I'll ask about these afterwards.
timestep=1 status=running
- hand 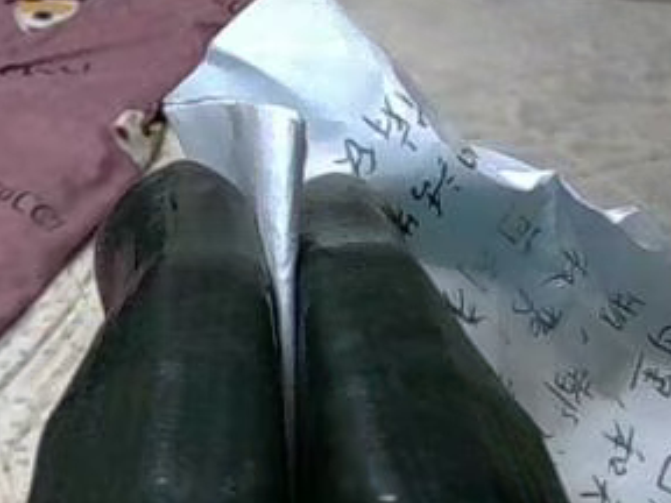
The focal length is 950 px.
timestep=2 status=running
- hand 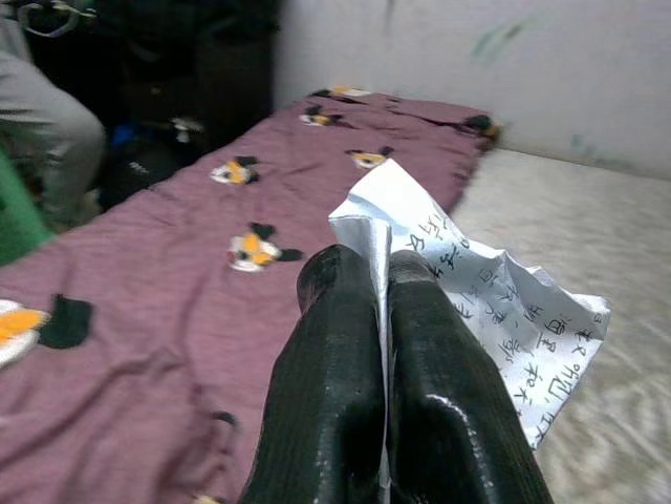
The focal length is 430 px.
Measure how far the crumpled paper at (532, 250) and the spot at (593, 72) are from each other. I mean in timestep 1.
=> 39.3 inches
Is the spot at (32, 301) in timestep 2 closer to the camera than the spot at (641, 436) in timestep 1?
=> no
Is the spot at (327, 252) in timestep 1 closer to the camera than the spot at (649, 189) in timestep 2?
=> yes
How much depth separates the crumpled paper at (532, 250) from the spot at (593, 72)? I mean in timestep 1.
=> 37.4 inches
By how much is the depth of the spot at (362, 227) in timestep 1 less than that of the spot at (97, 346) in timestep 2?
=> 18.2 inches
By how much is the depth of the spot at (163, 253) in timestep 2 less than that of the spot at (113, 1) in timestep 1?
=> 14.6 inches
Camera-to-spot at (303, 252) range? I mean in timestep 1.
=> 3.2 inches
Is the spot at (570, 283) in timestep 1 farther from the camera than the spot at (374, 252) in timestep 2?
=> yes
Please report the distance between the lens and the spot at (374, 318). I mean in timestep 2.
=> 2.7 inches
